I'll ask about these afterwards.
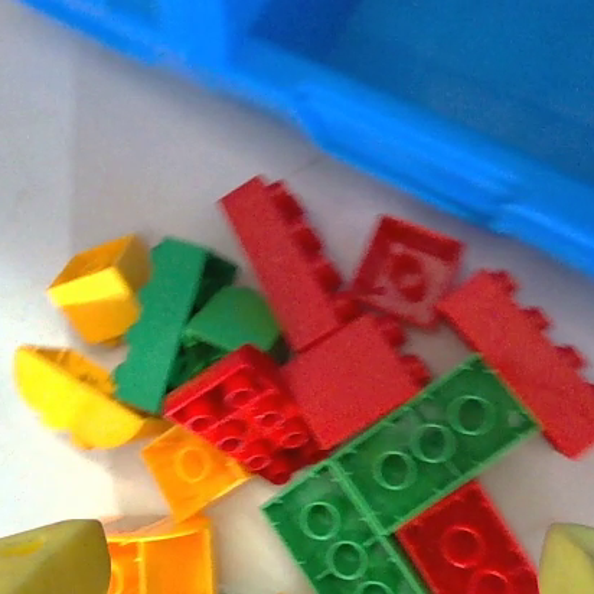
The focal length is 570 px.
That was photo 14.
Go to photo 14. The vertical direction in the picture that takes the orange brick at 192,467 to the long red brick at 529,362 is up.
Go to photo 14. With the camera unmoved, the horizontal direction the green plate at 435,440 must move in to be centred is left.
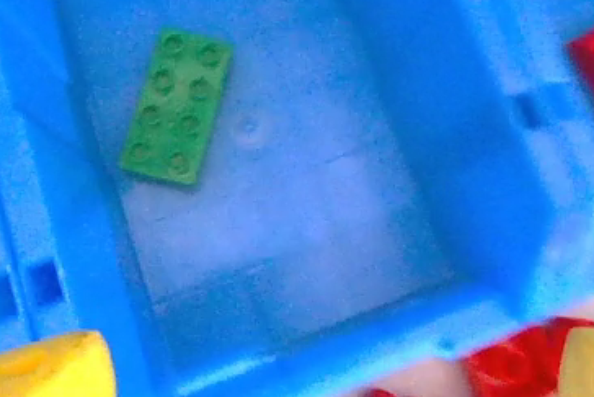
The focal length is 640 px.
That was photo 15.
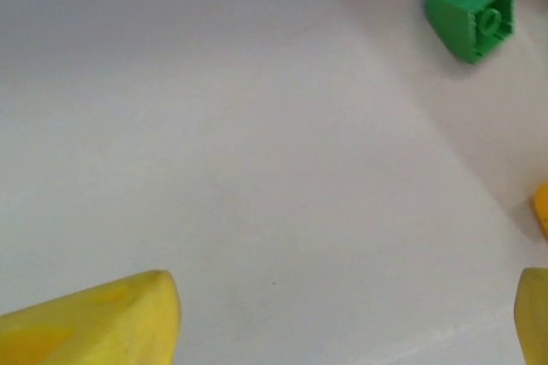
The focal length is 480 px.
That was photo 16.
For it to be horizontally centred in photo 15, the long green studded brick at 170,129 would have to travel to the right.
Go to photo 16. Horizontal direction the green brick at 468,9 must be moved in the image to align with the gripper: left.
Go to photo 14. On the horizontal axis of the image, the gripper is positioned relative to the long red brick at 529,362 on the left.
